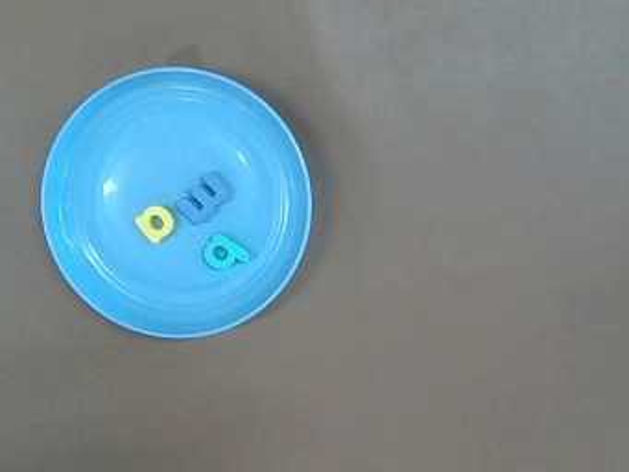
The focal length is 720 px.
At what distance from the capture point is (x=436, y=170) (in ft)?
1.806

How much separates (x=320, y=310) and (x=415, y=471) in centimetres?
15.4

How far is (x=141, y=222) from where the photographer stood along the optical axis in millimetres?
534

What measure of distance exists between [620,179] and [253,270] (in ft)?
0.948

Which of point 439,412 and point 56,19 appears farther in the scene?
point 439,412

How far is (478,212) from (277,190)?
0.155m

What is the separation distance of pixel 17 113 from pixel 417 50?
0.996 ft

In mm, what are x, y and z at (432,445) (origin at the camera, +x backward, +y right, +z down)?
(-571, 95, 169)

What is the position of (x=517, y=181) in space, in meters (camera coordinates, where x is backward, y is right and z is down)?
(-0.554, 0.154, -0.041)

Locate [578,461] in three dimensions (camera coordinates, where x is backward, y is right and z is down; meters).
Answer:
(-0.577, 0.214, 0.184)

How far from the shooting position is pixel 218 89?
521 mm

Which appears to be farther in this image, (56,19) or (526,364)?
(526,364)

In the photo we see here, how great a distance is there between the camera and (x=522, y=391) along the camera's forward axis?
1.869ft

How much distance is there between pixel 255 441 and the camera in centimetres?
56.5

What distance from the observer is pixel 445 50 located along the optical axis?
0.543 metres

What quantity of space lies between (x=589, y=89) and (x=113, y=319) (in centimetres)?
39.6

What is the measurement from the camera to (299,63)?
0.539 metres

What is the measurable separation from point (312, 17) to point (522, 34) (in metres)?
0.157

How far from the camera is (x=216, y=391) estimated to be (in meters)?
0.560

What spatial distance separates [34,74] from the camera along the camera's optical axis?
532mm
